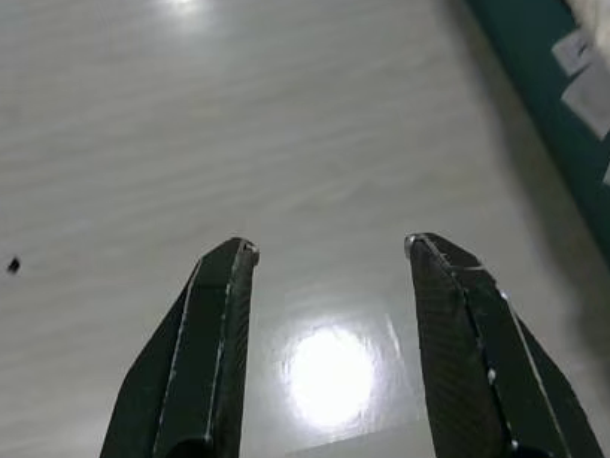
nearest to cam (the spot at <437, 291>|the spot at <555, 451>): the spot at <555, 451>
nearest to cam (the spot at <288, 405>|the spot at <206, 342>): the spot at <206, 342>
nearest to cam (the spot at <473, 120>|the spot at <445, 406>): the spot at <445, 406>
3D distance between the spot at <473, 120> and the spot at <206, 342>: 86.9 cm
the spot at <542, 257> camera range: 82.9 cm
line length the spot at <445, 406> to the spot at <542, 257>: 79.5 cm
